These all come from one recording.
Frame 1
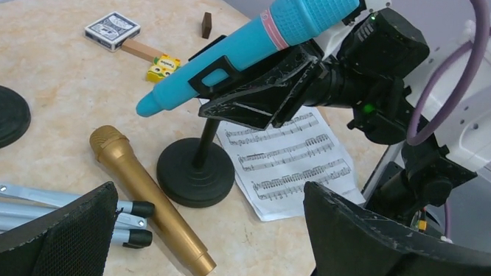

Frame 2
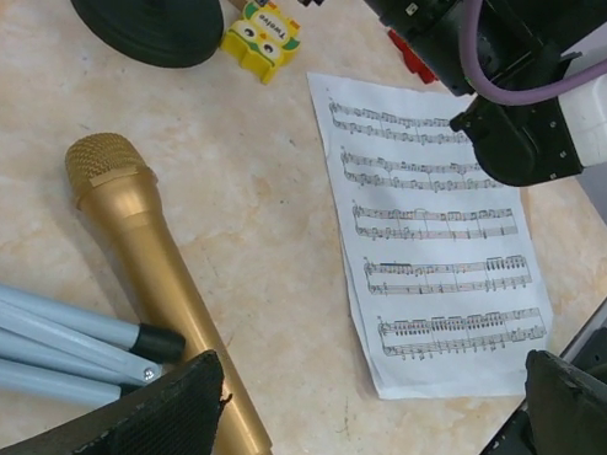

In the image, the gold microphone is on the left.
